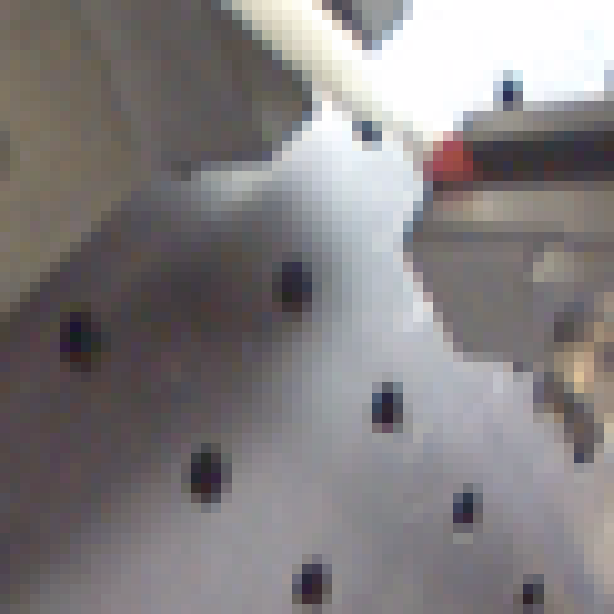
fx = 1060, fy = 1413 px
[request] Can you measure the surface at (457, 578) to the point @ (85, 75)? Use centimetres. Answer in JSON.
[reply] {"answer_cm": 9.6}
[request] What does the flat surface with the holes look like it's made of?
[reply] It looks like it's made of metal.
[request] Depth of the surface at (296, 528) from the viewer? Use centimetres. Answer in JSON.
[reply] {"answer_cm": 15.9}
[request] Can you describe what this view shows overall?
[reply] This is a blurry close-up of a pale grey surface dotted with dark round holes, part of it in shadow. A cream-coloured rod-like shape crosses the top, near a dark bar with a red tip on the right. A brownish, metallic-looking object sits at the right edge, and the upper right is very bright.
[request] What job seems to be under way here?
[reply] Unclear from this blurry view.
